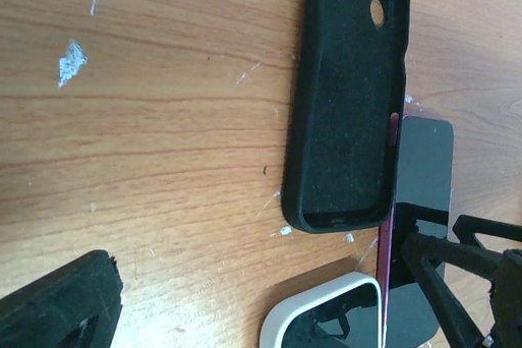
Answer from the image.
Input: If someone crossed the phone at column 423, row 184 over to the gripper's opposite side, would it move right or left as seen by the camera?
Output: Left
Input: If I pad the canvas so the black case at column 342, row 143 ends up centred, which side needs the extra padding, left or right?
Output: Right
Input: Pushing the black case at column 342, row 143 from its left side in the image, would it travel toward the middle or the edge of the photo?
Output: The edge
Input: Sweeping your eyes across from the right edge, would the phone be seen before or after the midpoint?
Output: Before
